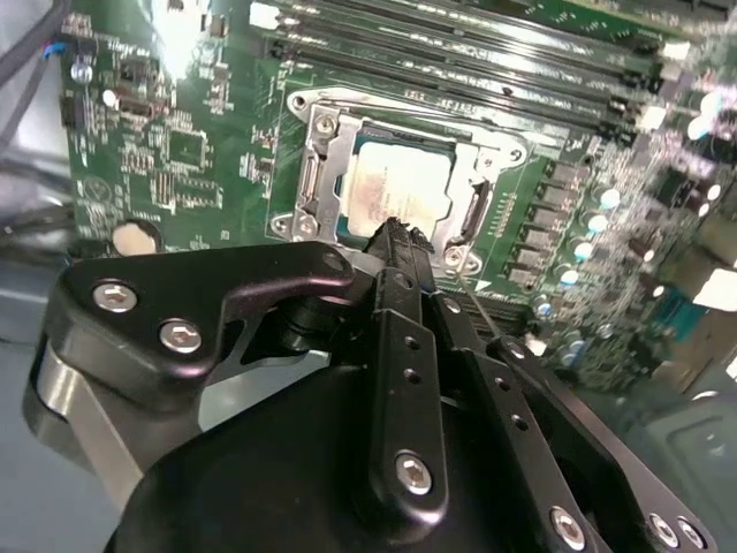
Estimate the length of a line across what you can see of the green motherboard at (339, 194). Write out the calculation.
Actual span ≈ 29.8 cm
Endpoints: (75, 194), (729, 194)
Span in pixels = 729 - 75 = 654 px
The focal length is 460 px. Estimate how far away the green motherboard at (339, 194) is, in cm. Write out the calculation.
Depth = focal length · actual span / span in pixels = 460 · 29.8 / 654 = 21.0 cm
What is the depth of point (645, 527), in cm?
7.6
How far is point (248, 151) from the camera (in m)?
0.197
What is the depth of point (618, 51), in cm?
17.3
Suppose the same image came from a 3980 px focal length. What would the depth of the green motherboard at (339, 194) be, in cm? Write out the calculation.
Depth = focal length · actual span / span in pixels = 3980 · 29.8 / 654 = 181.4 cm
